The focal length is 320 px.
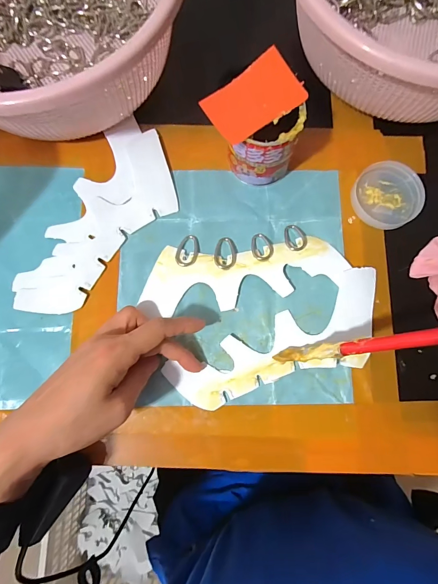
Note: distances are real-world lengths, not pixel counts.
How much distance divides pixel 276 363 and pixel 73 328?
196 millimetres

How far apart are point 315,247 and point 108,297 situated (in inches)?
8.12

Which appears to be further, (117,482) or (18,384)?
(117,482)

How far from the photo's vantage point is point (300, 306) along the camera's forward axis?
30.3 centimetres

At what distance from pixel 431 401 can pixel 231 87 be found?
32.5 cm

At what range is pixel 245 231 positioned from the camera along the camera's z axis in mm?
319

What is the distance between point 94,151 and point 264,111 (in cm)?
18.4

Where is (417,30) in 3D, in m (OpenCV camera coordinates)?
(0.222, -0.292, 0.355)

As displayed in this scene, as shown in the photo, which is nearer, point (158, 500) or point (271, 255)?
point (271, 255)

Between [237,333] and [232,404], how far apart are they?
6.4 cm

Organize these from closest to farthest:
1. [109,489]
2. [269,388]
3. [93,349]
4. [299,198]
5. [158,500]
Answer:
[93,349], [269,388], [299,198], [158,500], [109,489]

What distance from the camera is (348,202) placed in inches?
12.59

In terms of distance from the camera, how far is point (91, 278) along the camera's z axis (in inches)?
12.26

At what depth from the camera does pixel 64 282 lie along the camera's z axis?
30.6 centimetres

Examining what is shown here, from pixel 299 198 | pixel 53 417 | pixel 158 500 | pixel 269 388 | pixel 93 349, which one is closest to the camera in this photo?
pixel 53 417

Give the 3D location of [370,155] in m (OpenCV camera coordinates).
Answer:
(0.156, -0.141, 0.328)

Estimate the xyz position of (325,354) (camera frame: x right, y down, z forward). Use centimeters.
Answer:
(8.6, 5.1, 25.9)

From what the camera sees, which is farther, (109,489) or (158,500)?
(109,489)

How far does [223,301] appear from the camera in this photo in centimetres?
30.6

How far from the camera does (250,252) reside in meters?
0.31

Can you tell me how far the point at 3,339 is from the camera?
0.999 feet

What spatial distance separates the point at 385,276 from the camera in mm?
307

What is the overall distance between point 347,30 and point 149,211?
0.731 feet
